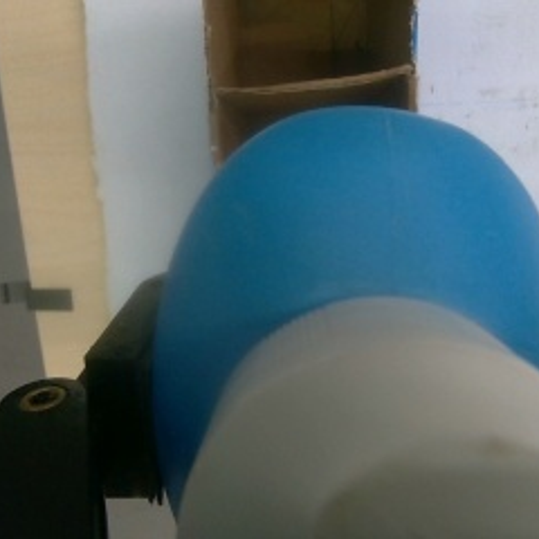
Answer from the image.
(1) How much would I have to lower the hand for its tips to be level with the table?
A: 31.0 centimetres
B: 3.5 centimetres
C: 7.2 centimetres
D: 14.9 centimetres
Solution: A
